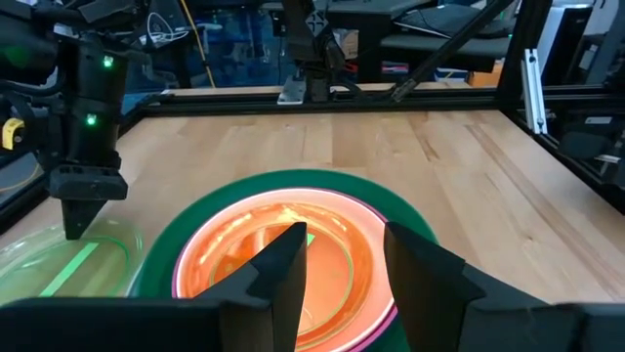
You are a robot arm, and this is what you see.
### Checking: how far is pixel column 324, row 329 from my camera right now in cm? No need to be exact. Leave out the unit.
21

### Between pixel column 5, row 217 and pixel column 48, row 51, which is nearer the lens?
pixel column 48, row 51

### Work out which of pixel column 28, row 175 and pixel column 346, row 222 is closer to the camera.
pixel column 346, row 222

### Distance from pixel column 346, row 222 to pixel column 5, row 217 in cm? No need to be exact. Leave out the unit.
39

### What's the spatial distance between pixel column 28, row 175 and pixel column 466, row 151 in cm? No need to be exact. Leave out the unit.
62

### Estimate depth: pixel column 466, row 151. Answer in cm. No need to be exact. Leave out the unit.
46

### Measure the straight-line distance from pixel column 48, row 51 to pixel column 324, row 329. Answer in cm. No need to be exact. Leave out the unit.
31

